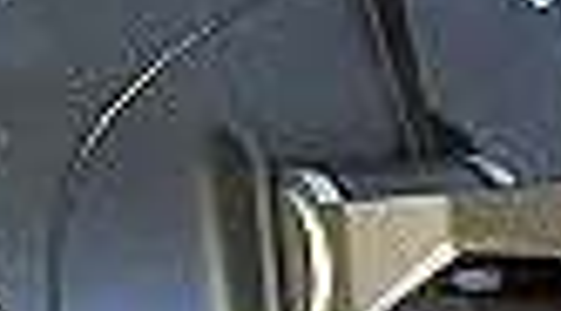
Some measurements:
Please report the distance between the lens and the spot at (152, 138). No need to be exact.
Approx. 44 centimetres.
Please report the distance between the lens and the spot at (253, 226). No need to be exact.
Approx. 43 centimetres.
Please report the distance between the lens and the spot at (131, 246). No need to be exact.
Approx. 41 centimetres.
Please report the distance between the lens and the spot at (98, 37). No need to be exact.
Approx. 44 centimetres.
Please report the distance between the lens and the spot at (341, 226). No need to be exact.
Approx. 37 centimetres.
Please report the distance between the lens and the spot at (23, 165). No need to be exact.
Approx. 40 centimetres.
